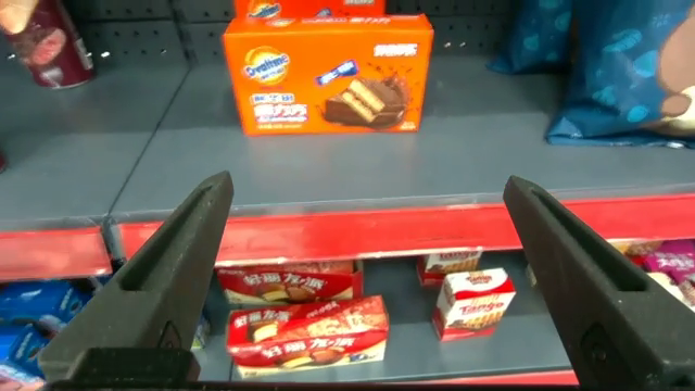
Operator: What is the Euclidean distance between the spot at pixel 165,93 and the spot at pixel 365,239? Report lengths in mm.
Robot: approx. 316 millimetres
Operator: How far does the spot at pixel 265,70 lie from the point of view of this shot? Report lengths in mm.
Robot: approx. 334 millimetres
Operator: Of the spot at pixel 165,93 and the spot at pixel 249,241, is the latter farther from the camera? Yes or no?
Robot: no
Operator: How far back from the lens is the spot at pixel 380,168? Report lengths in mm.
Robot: approx. 332 millimetres
